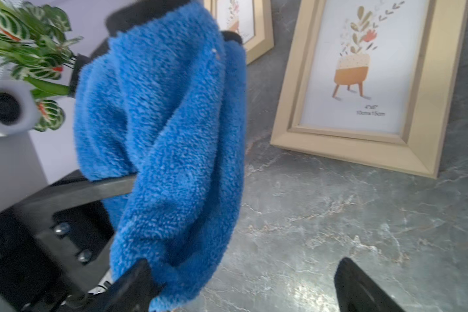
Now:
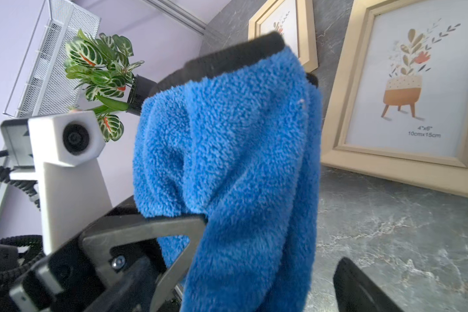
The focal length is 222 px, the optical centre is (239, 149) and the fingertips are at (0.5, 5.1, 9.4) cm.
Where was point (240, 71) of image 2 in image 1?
[150, 23]
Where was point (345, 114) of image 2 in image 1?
[298, 94]
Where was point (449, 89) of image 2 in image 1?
[393, 67]
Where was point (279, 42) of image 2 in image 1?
out of view
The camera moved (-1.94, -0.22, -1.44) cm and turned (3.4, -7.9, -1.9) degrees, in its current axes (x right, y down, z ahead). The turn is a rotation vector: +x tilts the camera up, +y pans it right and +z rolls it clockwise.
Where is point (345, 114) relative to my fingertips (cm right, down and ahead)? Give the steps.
Same point in image 1: (298, 94)
Lens distortion: small
Corrected for the turn = (298, 94) rotated by (-3.4, 7.9, 1.9) degrees = (333, 108)
Parallax in x = 333 − 345 = -12 px
Pixels from centre = 333 − 239 = 94 px
Depth = (focal length × move right − pixels from centre × move ahead) ÷ parallax = (222 × (-1.94) − 94 × (-1.44)) ÷ (-12) = (-430.68 − (-135.36)) ÷ (-12) = -295.32 ÷ (-12) = 24.6 cm
Right of the camera ≈ 11.8 cm
Down from the camera ≈ -3.7 cm
From the fingertips = (right, down, depth) − fingertips = (11.8, -3.7, 24.6) − (0.5, 5.1, 9.4) = (11.3, -8.8, 15.2) cm
Is that point where the fingertips would close? no
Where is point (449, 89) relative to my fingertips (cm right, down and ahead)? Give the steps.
Same point in image 1: (393, 67)
Lens distortion: small, but non-square pixels can throw off triangulation
Depth ≈ 18.8 cm
Right of the camera ≈ 17.9 cm
Down from the camera ≈ -4.8 cm
From the fingertips = (right, down, depth) − fingertips = (17.9, -4.8, 18.8) − (0.5, 5.1, 9.4) = (17.4, -9.9, 9.4) cm
Is that point where the fingertips would close? no
